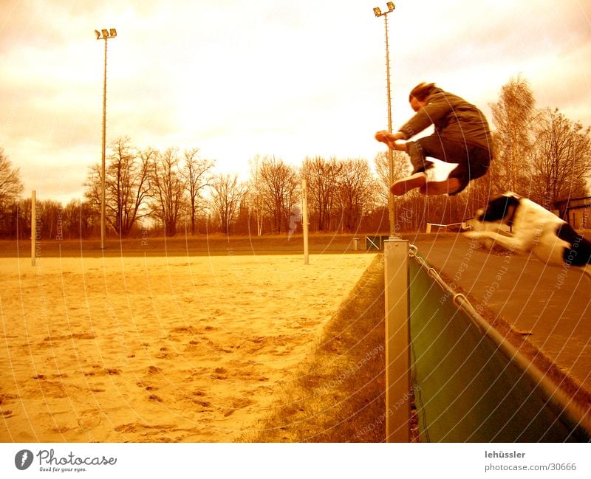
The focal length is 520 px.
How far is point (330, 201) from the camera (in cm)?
558.9
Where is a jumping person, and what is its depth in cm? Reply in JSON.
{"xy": [443, 143], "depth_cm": 367.3}
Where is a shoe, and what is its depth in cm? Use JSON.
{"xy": [442, 187], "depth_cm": 374.3}
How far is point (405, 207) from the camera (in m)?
4.771
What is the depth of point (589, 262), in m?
4.277
